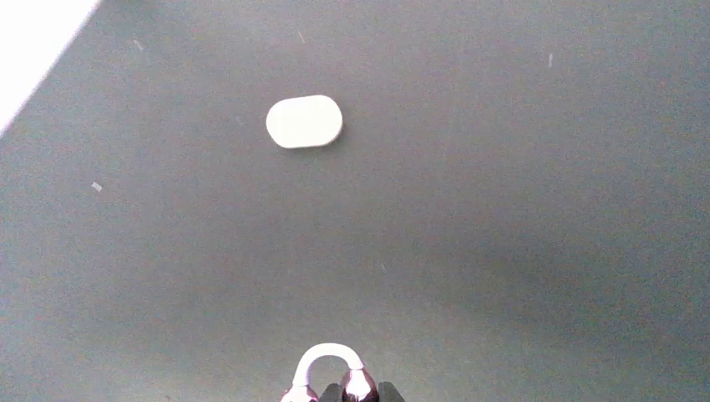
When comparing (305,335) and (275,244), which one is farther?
(275,244)

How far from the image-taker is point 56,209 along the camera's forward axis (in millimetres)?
402

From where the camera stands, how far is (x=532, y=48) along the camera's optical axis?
28.8cm

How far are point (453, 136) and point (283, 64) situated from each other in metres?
0.203

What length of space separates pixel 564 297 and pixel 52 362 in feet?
1.340

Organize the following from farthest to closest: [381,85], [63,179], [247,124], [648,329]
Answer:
[63,179] → [247,124] → [381,85] → [648,329]

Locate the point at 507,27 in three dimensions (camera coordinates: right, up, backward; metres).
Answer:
(0.133, 0.148, -0.305)

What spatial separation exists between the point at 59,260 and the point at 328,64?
1.108ft

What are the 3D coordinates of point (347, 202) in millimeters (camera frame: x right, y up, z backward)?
(-2, 0, -284)

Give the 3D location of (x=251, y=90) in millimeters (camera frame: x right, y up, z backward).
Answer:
(-103, 117, -376)

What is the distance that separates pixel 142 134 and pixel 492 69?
369 mm

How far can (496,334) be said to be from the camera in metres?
0.213

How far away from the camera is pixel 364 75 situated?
333mm

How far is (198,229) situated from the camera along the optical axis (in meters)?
0.322

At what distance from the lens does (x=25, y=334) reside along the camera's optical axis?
1.106 ft

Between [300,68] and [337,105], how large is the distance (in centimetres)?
9.1

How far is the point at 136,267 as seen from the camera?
32.8cm

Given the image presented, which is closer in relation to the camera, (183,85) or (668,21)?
(668,21)

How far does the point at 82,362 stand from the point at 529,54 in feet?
1.468

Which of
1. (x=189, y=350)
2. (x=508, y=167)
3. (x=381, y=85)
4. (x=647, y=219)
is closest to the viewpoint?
(x=647, y=219)

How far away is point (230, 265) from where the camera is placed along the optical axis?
0.294 meters

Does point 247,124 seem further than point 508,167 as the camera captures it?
Yes

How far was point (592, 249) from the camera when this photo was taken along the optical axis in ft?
0.706
